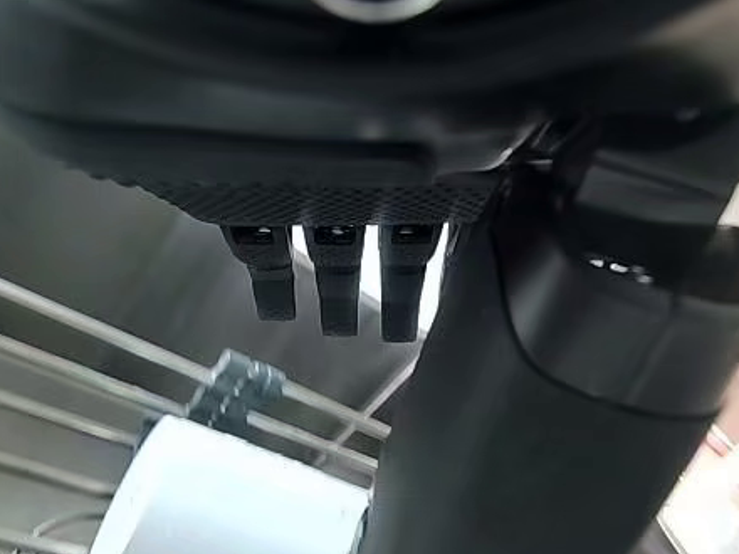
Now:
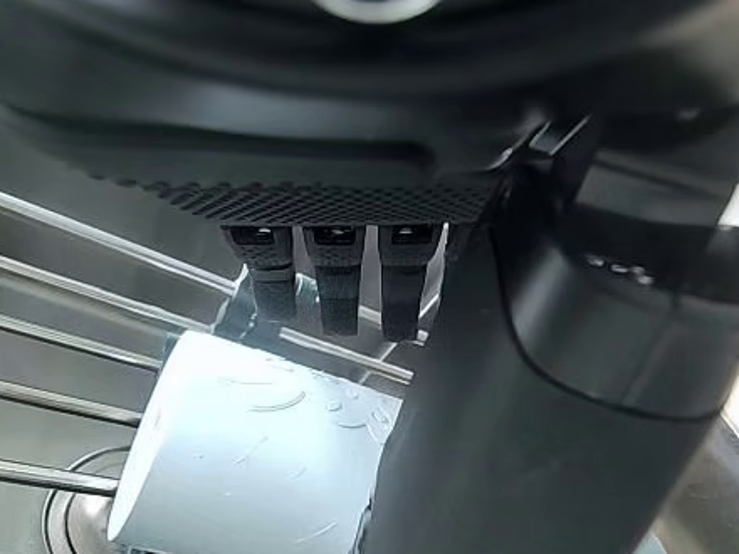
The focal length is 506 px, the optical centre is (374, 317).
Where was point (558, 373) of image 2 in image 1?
on the gripper
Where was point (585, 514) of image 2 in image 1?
on the gripper
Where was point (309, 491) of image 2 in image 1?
out of view
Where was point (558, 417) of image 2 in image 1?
on the gripper
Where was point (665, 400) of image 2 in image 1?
on the gripper
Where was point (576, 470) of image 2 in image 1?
on the gripper
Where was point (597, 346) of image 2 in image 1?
on the gripper
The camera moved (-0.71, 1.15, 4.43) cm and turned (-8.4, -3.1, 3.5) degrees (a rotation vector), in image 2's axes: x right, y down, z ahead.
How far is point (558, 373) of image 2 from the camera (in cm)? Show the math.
Match in image 1: it moves with the camera, so can't triangulate
Estimated depth ≈ 6.0 cm
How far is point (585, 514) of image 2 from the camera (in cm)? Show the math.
Match in image 1: it moves with the camera, so can't triangulate
Estimated depth ≈ 6.8 cm
